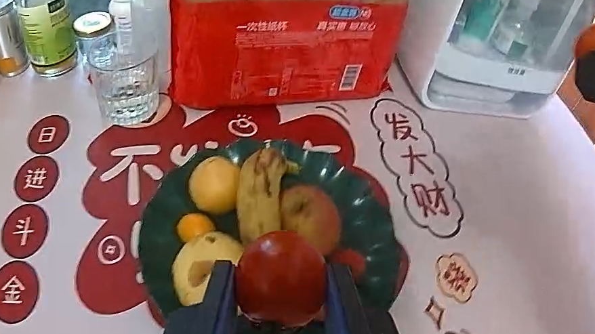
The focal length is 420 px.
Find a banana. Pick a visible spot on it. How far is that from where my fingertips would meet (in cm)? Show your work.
Where the fingertips would meet: at (272, 277), depth: about 13.1 cm
Banana: at (262, 191), depth: about 33.6 cm
Ahead = object depth - fingertip depth = 33.6 - 13.1 = 20.5 cm
Right of the fingertips: about -0.8 cm
Down from the fingertips: about -1.7 cm
Distance = sqrt(ahead^2 + right^2 + down^2) = sqrt(20.5^2 + (-0.8)^2 + (-1.7)^2) = 20.6 cm
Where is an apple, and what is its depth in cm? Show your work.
Position in the image: (311, 215)
Edges: (281, 194), (340, 235)
Size in the image = sqrt((340 - 281)^2 + (235 - 194)^2) = 72 px
Real size: about 6.2 cm
Distance from the camera = focal length * real size / size in the image = 420 * 6.2 / 72 = 36.2 cm
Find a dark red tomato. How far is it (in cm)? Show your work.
Position in the image: (279, 278)
Edges: (281, 230), (281, 325)
Size in the image = 325 - 230 = 95 px
Real size: about 2.7 cm
Distance from the camera = focal length * real size / size in the image = 420 * 2.7 / 95 = 11.9 cm
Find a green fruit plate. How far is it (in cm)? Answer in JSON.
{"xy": [377, 225], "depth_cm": 39.6}
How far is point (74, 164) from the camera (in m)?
0.422
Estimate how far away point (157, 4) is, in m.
0.454
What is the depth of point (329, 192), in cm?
42.2
